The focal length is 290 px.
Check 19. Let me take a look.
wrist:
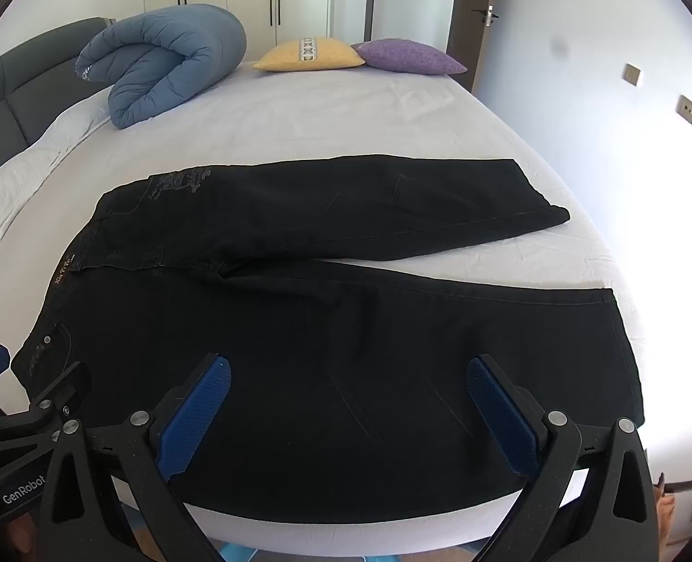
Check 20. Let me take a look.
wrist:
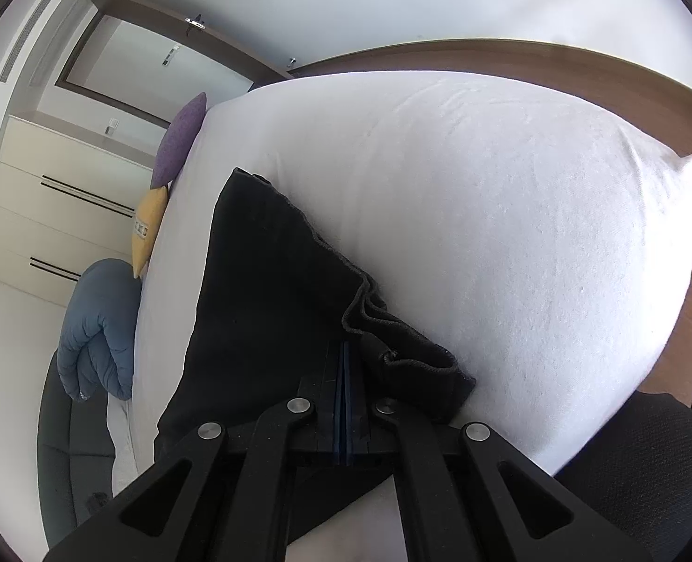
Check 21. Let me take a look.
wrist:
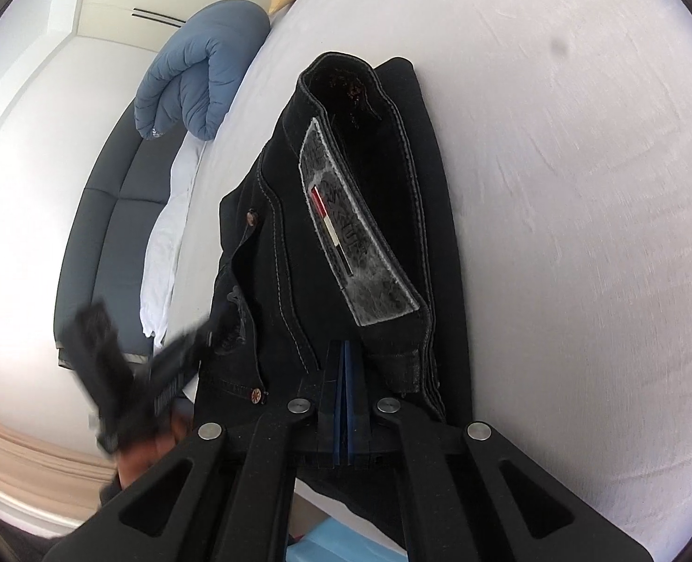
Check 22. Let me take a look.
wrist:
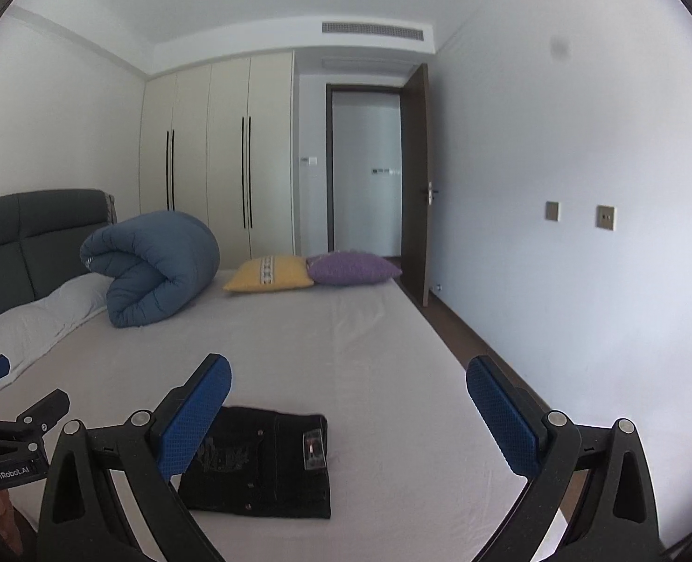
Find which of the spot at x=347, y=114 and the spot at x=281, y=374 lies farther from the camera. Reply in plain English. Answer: In terms of distance to the camera, between the spot at x=347, y=114 and the spot at x=281, y=374 the larger belongs to the spot at x=347, y=114.
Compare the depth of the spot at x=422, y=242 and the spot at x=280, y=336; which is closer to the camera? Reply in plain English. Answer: Of the spot at x=422, y=242 and the spot at x=280, y=336, the shallower in depth is the spot at x=280, y=336.
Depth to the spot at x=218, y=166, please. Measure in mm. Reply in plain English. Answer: In this image, the depth of the spot at x=218, y=166 is roughly 2228 mm.
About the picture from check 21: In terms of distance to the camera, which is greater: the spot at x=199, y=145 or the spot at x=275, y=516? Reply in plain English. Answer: Of the spot at x=199, y=145 and the spot at x=275, y=516, the one with the larger depth is the spot at x=199, y=145.
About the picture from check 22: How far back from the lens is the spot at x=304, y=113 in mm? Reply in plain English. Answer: The z-distance from the camera to the spot at x=304, y=113 is 2663 mm.
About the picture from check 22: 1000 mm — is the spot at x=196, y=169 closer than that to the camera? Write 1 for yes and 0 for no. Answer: 0
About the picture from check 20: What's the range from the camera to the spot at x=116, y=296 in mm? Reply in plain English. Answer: The spot at x=116, y=296 lies at roughly 904 mm from the camera.
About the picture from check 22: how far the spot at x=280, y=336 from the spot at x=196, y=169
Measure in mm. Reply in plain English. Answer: The direct distance between the spot at x=280, y=336 and the spot at x=196, y=169 works out to 2111 mm.
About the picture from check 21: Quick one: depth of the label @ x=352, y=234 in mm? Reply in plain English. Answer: The label @ x=352, y=234 sits 99 mm from the camera.
